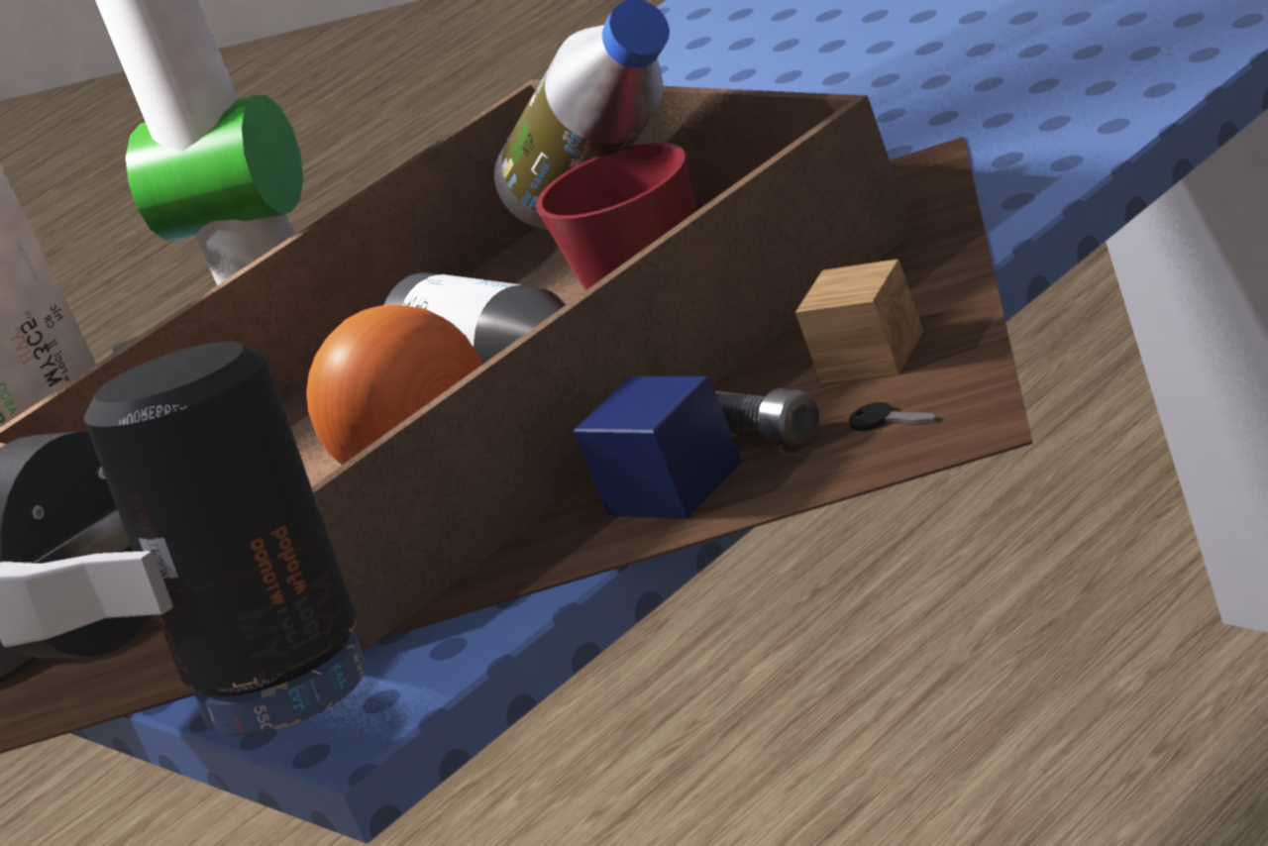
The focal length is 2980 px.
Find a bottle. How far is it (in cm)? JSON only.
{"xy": [584, 104], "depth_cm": 144.0}
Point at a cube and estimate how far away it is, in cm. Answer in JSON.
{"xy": [860, 322], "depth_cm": 131.9}
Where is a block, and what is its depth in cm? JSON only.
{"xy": [658, 446], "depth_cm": 126.0}
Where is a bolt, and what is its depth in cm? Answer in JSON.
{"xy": [774, 415], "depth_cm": 128.8}
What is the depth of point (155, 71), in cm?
151.2
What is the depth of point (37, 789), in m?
2.846
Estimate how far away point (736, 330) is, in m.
1.390
